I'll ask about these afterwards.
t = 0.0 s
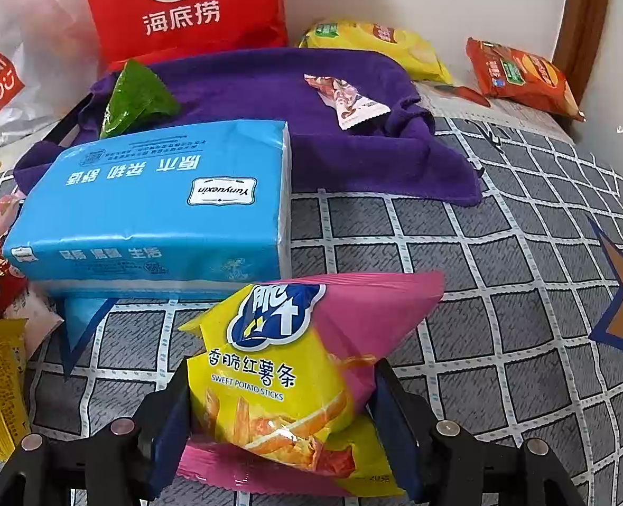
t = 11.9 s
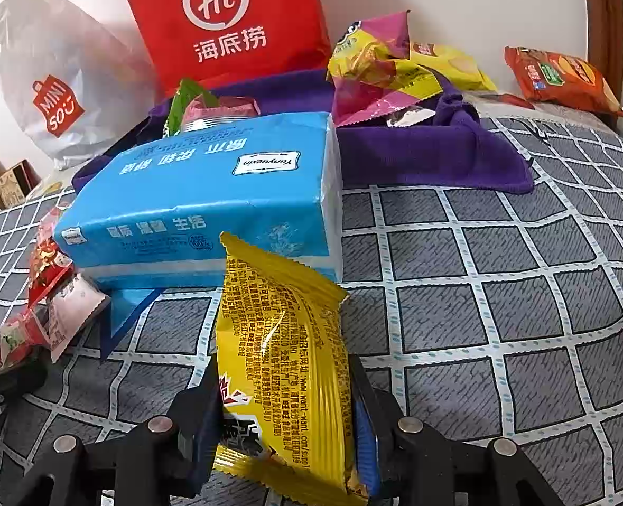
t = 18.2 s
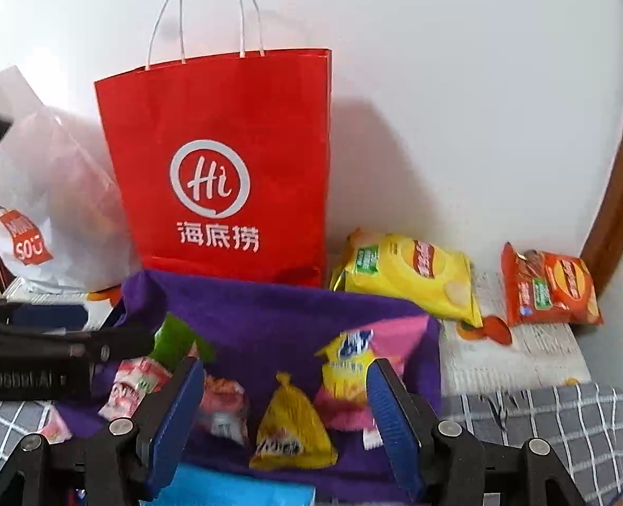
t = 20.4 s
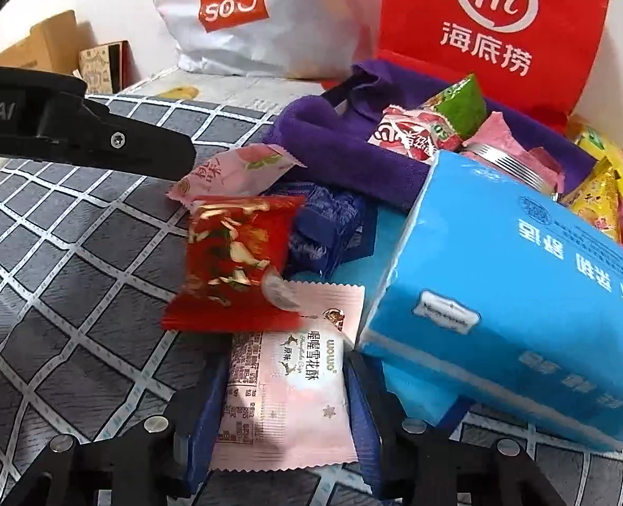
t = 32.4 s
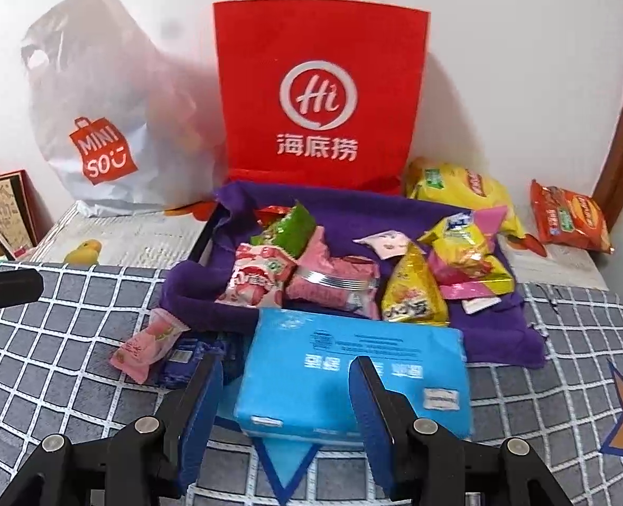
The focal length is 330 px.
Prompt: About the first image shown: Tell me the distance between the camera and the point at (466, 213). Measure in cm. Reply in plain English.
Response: About 20cm from the camera.

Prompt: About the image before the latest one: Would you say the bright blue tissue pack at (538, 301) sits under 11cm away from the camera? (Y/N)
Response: Y.

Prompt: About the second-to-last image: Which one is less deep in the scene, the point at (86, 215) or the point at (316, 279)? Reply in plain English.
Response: It looks like the point at (316, 279) is nearer.

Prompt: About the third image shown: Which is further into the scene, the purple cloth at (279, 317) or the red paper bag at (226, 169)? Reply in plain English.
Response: My answer is the purple cloth.

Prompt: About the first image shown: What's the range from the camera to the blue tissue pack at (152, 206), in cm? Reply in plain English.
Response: The camera is 12cm from the blue tissue pack at (152, 206).

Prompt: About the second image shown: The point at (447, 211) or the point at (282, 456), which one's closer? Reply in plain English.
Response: Looks like the point at (282, 456).

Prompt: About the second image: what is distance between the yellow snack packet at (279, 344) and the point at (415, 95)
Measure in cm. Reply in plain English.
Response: Best guess: 21cm.

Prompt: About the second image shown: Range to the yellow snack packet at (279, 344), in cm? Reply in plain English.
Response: Looks like 8cm.

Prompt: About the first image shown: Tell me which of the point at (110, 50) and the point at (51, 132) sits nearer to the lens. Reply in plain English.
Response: The point at (51, 132) is nearer.

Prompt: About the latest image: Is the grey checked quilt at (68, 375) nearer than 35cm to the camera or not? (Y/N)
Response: Y.

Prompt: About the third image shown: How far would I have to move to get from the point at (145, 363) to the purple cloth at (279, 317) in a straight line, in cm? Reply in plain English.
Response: My estimate is 15cm.

